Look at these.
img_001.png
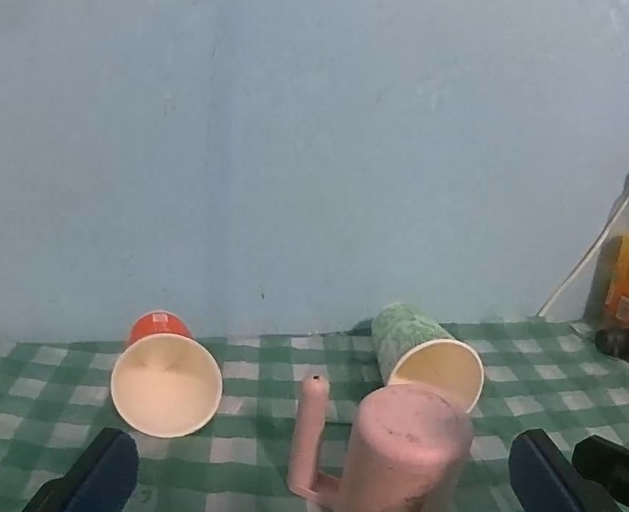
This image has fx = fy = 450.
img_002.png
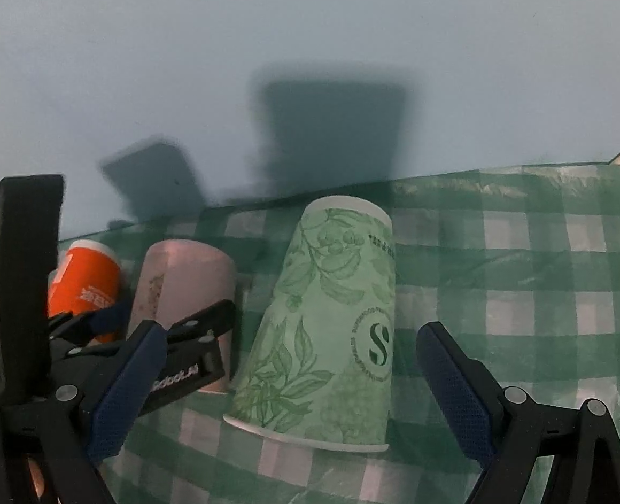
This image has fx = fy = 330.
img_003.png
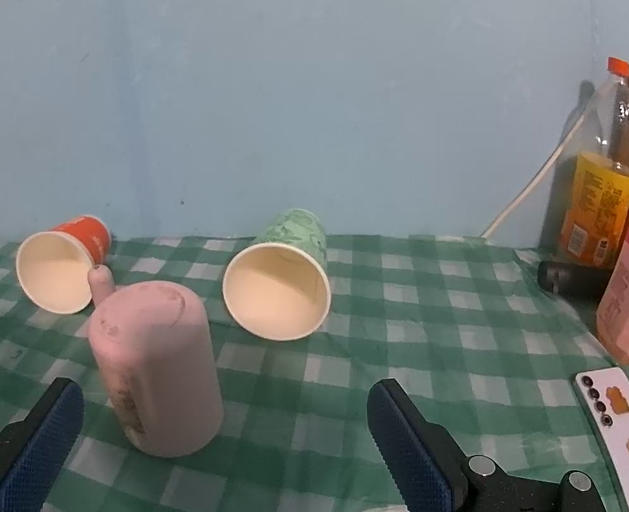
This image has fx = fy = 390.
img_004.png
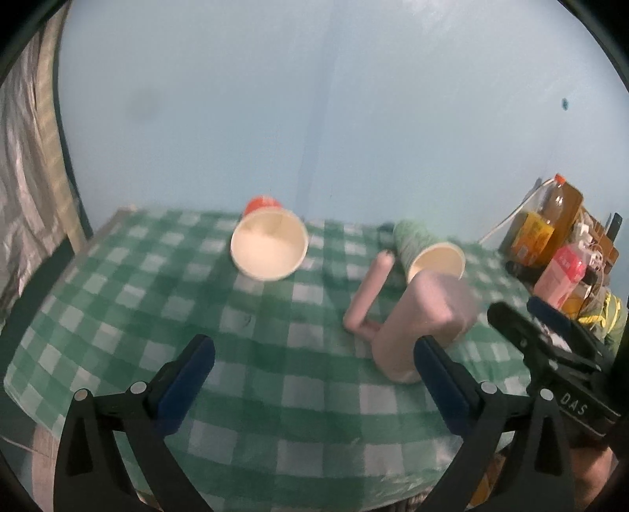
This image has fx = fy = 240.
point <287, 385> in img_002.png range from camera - 0.130 metres
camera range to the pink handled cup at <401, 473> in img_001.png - 0.205 metres
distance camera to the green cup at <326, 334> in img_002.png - 0.141 metres
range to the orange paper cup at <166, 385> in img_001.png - 0.346 metres
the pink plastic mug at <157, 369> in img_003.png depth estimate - 0.177 metres
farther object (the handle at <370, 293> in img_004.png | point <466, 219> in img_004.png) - point <466, 219> in img_004.png
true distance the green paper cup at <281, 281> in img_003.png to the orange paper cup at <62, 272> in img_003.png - 0.224 metres
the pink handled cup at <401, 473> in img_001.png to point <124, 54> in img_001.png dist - 0.410 metres
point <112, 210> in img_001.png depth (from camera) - 0.417 metres
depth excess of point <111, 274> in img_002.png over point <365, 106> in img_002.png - 0.083 metres
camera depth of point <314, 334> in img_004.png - 0.237 metres
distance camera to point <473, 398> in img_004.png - 0.058 metres
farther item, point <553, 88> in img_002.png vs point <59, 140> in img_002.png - point <59, 140> in img_002.png
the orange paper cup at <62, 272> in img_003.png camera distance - 0.339 metres
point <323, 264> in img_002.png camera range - 0.161 metres
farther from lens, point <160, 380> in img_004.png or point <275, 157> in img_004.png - point <275, 157> in img_004.png
